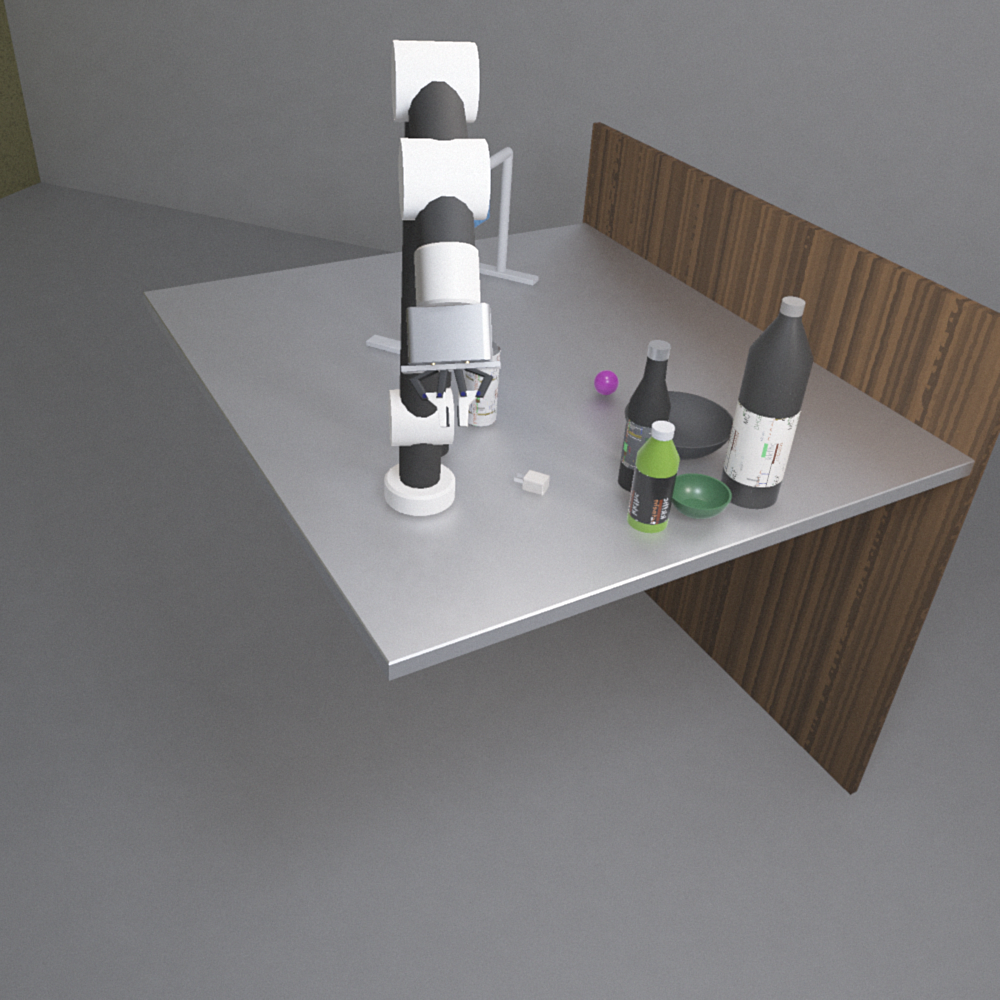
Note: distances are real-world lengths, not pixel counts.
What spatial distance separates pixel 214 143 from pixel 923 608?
3.663 meters

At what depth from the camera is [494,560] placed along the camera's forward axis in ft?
4.512

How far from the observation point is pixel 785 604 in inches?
84.80

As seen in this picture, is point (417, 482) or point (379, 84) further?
point (379, 84)

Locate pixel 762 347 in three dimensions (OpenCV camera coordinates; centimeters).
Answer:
(35.6, -20.7, 138.8)

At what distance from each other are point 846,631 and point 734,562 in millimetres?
325

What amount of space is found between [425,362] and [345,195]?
11.584 feet

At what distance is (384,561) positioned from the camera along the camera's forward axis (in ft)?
4.463

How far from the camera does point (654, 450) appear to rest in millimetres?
1381

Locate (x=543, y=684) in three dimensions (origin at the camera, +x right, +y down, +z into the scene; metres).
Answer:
(0.099, 0.421, 2.335)

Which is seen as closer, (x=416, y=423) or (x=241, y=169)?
(x=416, y=423)

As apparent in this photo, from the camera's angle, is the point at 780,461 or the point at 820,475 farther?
the point at 820,475

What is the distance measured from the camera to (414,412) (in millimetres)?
1363

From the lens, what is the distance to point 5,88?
449.0 centimetres

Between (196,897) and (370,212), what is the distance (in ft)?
10.229

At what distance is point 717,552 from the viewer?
1426 mm

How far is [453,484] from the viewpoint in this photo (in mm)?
1460
